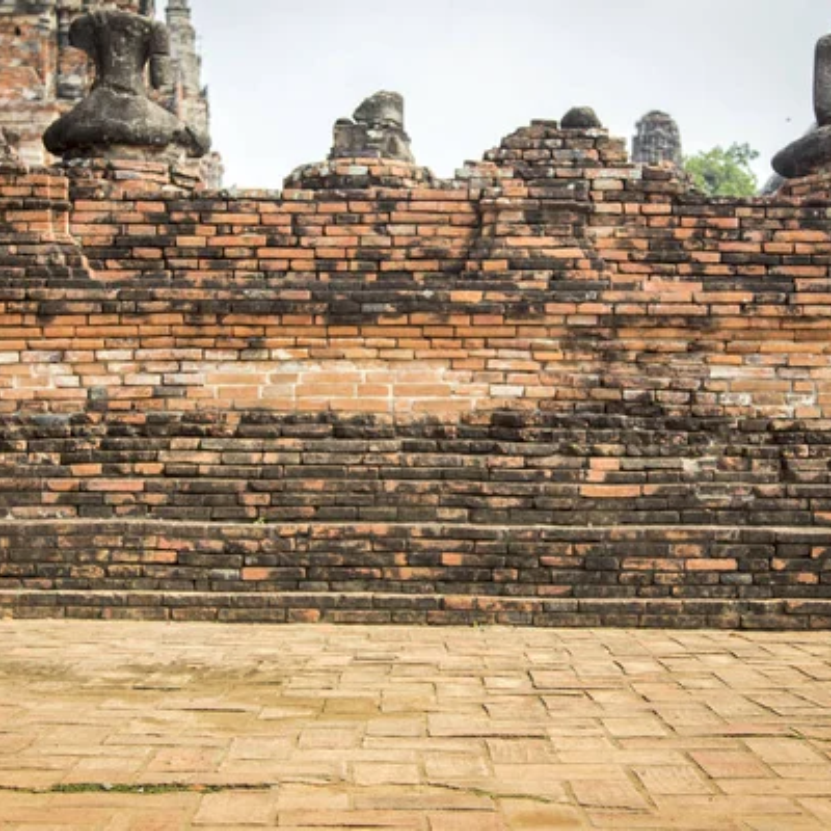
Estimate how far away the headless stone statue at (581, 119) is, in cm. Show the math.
Endpoints: (559, 124), (602, 124)
Real size ≈ 25.9 cm
Size in the image = 602 - 559 = 43 px
Focal length ≈ 1200 px
Depth = focal length · real size / size in the image = 1200 · 25.9 / 43 = 722.8 cm
